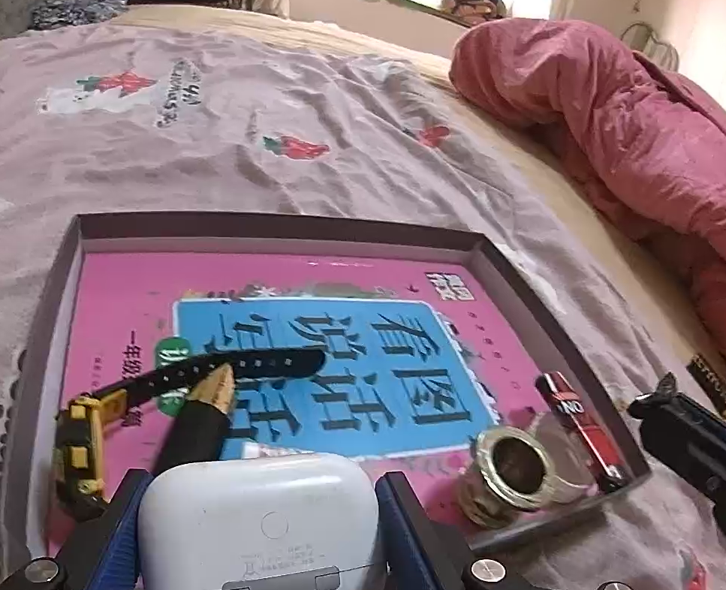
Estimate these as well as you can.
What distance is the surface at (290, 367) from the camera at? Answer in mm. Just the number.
226
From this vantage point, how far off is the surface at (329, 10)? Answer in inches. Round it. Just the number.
98
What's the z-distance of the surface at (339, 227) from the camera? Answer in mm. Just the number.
323
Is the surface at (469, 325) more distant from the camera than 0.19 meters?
Yes.
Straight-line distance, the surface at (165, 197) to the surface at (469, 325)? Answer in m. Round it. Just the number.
0.25
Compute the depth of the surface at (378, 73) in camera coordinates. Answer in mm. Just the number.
816
